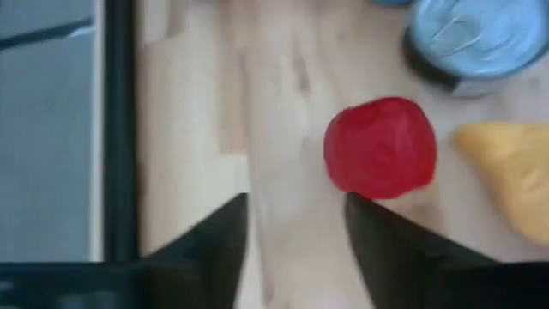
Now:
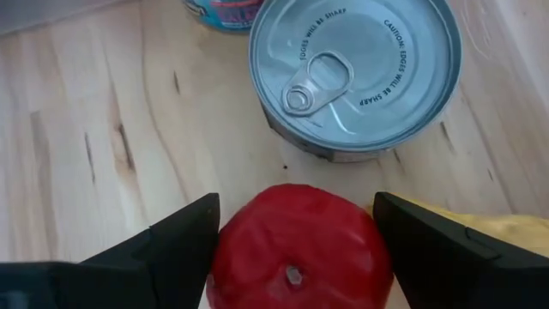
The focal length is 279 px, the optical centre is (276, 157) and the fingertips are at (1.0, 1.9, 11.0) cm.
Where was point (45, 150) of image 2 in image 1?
[247, 75]
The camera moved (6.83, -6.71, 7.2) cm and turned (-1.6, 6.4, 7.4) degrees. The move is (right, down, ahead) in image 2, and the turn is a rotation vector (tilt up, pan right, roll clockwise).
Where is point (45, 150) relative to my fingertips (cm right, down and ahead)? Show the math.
Match in image 1: (247, 75)
Lens distortion: small
Corrected for the turn = (247, 75) rotated by (1.6, -6.4, -7.4) degrees = (203, 71)
Disparity in x = 203 − 45 = 158 px
Pixels from centre = 203 − 276 = -73 px
Depth = (focal length × move right − pixels from centre × move ahead) ÷ disparity = (279 × 6.83 − (-73) × 7.2) ÷ 158 = (1905.57 − (-525.6)) ÷ 158 = 2431.17 ÷ 158 = 15.4 cm
Right of the camera ≈ -12.9 cm
Down from the camera ≈ -0.4 cm
Offset = (right, down, depth) − fingertips = (-12.9, -0.4, 15.4) − (1.0, 1.9, 11.0) = (-13.9, -2.3, 4.4) cm
Between the fingers? no
